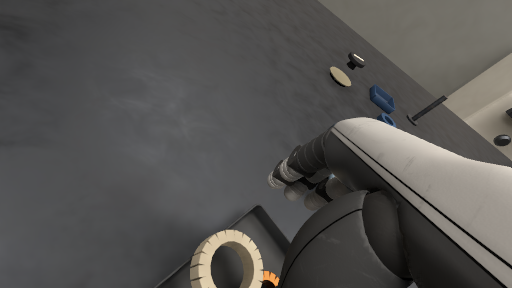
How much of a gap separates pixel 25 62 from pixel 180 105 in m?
0.217

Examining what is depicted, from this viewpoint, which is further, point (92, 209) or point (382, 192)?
point (92, 209)

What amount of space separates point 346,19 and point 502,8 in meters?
1.588

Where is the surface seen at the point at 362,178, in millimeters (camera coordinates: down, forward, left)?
(15, 114, -47)

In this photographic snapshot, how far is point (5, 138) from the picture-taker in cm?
29.4

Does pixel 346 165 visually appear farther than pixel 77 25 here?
No

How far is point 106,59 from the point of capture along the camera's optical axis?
1.429ft

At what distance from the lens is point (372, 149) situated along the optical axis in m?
0.115

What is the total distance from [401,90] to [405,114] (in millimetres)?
249

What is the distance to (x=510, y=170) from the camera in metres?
0.072

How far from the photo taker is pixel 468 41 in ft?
9.945

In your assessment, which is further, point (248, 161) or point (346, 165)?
point (248, 161)

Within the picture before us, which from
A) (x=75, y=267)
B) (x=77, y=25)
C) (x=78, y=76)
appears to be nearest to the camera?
(x=75, y=267)

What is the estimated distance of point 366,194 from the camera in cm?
10.9

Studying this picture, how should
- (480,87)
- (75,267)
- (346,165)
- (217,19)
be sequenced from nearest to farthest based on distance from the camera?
(346,165) → (75,267) → (217,19) → (480,87)

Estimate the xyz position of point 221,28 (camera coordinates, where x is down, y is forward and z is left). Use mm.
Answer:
(-315, 702, 94)

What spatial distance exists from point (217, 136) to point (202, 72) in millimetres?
168

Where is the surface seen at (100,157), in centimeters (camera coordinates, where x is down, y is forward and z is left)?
(1.8, 33.7, 20.3)

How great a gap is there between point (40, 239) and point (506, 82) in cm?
385.4

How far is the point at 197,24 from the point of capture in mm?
650

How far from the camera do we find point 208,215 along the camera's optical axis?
1.206ft

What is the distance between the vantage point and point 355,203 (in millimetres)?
99

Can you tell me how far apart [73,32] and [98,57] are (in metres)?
0.062
